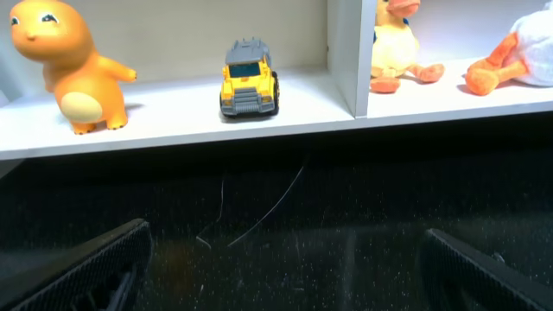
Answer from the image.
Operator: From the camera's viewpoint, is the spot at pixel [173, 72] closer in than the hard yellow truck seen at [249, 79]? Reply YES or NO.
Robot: NO
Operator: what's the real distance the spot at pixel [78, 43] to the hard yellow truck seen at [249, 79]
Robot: 7.0 inches
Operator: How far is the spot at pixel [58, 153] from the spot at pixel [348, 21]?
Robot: 13.9 inches
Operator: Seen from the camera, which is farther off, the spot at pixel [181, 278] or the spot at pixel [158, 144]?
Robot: the spot at pixel [158, 144]
